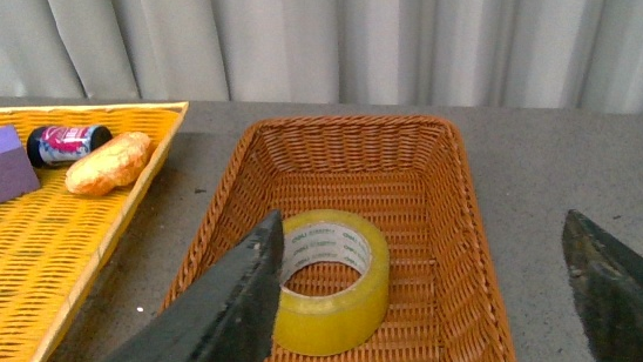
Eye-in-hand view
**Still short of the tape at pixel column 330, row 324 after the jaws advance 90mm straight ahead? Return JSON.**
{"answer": true}

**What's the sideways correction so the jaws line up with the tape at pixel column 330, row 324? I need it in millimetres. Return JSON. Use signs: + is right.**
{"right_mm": -41}

